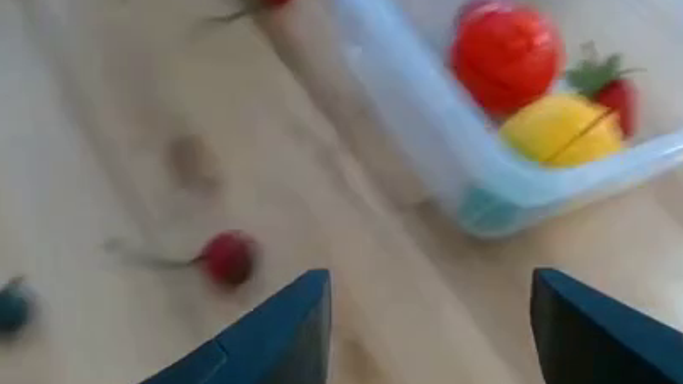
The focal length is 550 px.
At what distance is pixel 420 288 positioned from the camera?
217mm

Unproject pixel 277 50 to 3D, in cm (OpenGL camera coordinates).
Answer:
(-3.2, 7.3, -28.7)

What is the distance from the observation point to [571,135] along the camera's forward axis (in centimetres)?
21.6

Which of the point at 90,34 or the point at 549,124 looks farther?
the point at 90,34

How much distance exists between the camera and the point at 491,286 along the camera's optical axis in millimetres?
222

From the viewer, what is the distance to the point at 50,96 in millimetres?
245

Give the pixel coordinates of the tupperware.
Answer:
[665,39]

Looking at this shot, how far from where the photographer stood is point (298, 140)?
0.830 ft

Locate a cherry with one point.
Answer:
(226,257)

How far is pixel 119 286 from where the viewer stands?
0.198m

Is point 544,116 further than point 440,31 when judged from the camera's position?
No

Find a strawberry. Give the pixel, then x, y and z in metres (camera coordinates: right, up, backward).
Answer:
(614, 94), at (0.137, 0.049, -0.266)

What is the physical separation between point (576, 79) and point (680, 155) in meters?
0.084

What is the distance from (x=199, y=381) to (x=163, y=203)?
167 millimetres

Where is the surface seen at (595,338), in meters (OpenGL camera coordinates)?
(0.037, -0.021, -0.077)

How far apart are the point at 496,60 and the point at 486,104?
0.074 feet

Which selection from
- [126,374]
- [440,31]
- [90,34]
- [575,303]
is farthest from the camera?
[440,31]

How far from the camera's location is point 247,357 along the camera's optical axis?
7.0 cm

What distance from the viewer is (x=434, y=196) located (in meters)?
0.246

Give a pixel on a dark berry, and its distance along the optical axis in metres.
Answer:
[2,306], 0.180 metres

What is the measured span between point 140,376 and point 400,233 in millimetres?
110
